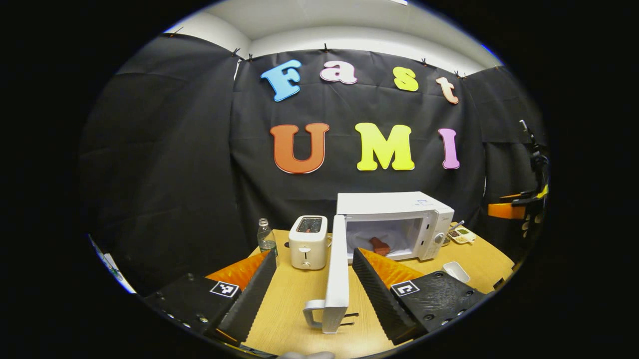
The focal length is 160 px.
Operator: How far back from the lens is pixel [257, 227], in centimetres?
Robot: 89.2 cm
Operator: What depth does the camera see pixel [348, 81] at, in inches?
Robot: 31.5 in
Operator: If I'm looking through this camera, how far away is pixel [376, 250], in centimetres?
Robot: 52.3 cm
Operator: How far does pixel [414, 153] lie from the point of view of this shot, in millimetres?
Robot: 828 mm
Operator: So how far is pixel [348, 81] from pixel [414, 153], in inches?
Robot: 25.8 in
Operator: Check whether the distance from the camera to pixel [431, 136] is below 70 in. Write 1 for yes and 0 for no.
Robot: 1
